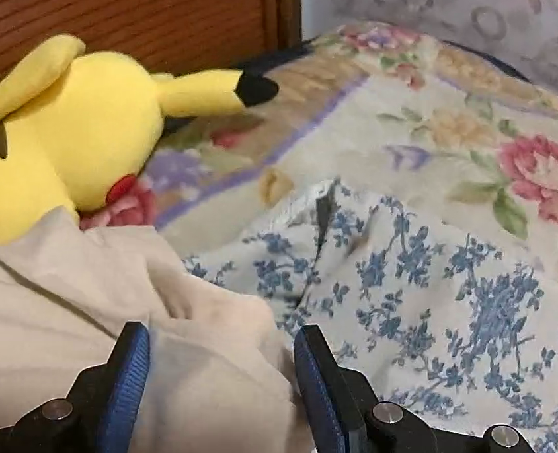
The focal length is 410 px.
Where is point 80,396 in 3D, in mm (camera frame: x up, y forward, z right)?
(-37, 75, -42)

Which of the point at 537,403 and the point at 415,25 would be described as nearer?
the point at 537,403

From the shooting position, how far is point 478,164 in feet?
2.177

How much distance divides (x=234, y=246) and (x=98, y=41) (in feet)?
1.383

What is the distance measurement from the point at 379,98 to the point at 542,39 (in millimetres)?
1094

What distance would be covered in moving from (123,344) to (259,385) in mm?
38

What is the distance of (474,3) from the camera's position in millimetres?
1331

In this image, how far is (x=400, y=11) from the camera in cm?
155.1

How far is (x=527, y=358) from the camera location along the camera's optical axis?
301 millimetres

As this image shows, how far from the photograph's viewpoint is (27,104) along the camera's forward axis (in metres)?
0.415

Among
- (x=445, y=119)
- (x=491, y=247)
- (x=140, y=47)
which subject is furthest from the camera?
(x=445, y=119)

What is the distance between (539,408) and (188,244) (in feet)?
1.315

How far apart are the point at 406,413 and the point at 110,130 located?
1.465 ft

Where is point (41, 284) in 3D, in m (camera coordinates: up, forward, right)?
(-0.020, 0.122, -0.080)

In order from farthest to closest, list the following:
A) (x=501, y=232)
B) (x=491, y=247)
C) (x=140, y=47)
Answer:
(x=140, y=47) > (x=501, y=232) > (x=491, y=247)

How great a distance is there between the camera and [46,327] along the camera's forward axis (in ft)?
0.374

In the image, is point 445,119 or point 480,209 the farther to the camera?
point 445,119

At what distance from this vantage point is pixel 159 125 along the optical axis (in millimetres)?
485

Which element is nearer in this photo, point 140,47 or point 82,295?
point 82,295

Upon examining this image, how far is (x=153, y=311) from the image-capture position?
13.0 centimetres

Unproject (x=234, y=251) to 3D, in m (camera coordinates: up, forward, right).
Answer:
(-0.027, 0.427, -0.047)

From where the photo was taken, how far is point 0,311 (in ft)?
0.367

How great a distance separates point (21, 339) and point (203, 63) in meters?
0.778
